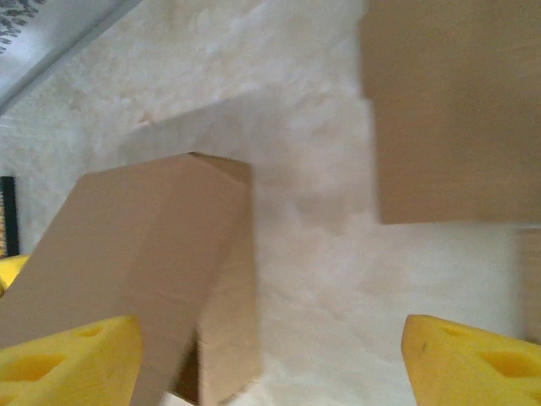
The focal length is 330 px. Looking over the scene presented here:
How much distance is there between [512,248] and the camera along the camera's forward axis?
144 mm

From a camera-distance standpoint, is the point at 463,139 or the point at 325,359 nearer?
the point at 463,139

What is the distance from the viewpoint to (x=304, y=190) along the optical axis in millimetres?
208

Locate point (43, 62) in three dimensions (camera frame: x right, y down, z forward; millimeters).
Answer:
(-324, -206, 469)

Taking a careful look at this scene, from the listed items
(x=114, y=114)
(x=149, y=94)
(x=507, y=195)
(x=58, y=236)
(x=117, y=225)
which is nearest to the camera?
(x=507, y=195)

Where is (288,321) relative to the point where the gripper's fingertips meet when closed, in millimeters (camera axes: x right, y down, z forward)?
(11, 40, 123)

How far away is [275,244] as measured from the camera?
22.2 centimetres

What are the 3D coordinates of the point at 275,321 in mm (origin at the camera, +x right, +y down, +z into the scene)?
(3, 77, 223)

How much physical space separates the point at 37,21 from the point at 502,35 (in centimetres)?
48.2

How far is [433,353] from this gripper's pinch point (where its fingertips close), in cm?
4.1

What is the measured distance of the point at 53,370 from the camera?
63 millimetres

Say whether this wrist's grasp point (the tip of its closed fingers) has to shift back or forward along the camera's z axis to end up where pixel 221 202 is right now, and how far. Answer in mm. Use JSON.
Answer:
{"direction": "forward", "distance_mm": 92}

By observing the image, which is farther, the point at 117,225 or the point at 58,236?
the point at 58,236

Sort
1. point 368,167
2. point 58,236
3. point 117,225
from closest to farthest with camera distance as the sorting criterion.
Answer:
point 368,167, point 117,225, point 58,236

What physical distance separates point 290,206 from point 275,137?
0.155ft

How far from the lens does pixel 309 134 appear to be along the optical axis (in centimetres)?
20.5

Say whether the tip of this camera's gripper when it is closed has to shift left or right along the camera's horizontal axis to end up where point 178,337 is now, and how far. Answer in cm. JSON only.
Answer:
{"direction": "left", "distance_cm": 4.5}

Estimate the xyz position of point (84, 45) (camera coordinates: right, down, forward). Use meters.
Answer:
(-0.222, -0.192, 0.392)

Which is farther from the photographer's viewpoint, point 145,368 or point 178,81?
point 178,81

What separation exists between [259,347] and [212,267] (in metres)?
0.090

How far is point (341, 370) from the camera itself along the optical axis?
19.4 centimetres

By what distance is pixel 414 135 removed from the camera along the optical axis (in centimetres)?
15.7

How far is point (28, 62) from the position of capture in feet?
1.582

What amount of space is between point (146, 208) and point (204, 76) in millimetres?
126

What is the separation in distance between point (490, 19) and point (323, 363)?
0.648 ft

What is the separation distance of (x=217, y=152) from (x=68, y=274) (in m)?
0.129

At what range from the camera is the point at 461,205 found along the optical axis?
6.07 inches
